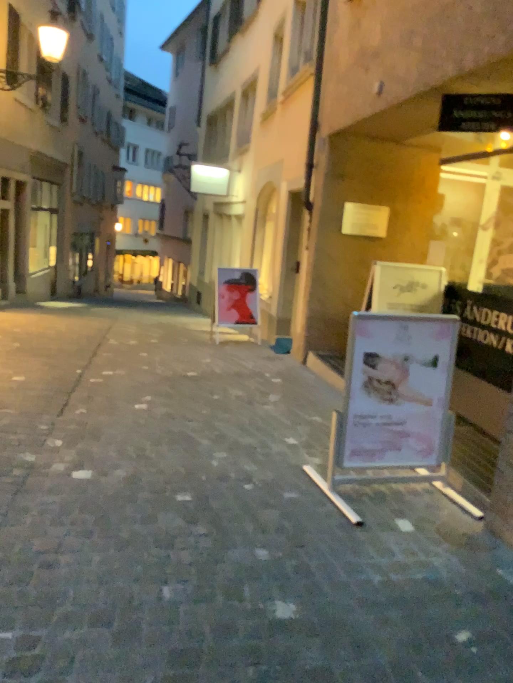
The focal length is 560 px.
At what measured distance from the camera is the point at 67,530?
8.13ft

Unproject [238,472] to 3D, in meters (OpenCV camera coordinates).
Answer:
(-0.10, 0.81, 3.26)

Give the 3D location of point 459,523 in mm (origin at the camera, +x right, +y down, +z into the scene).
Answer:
(1032, 956, 2828)

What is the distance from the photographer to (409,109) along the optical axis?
170 inches

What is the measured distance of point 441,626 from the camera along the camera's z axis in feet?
6.63

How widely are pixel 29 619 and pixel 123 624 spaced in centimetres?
32

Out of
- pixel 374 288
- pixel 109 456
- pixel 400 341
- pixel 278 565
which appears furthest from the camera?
pixel 374 288

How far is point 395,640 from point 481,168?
381 centimetres

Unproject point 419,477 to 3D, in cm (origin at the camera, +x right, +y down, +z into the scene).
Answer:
(97, 85, 330)

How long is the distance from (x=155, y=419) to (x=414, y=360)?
1.96 metres

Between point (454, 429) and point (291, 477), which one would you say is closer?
point (291, 477)

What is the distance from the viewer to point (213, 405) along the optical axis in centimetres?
452

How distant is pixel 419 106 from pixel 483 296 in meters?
1.55

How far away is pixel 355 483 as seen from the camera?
3176 millimetres

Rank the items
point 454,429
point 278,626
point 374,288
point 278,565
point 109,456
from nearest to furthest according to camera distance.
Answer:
point 278,626 → point 278,565 → point 109,456 → point 454,429 → point 374,288

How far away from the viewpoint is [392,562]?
2.42 meters

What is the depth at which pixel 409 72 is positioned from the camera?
13.2 ft

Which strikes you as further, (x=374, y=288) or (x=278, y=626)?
(x=374, y=288)

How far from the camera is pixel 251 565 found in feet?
7.63

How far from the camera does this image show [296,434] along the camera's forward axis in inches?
156

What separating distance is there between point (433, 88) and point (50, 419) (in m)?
3.47

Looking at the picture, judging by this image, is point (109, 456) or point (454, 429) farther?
point (454, 429)

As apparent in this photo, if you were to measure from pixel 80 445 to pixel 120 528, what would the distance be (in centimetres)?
108
